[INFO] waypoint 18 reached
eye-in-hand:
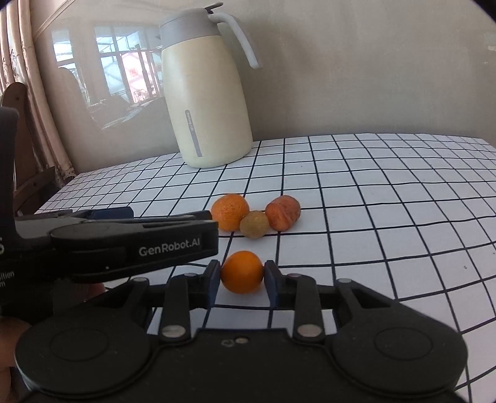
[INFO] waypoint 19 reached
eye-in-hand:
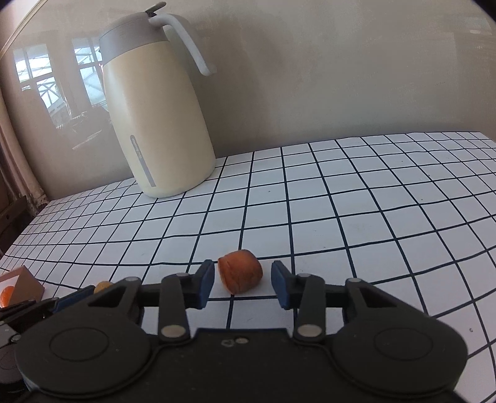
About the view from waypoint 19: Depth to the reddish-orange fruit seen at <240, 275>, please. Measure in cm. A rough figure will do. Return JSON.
{"answer_cm": 16}

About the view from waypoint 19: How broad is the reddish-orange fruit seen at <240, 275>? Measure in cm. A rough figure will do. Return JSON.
{"answer_cm": 3}

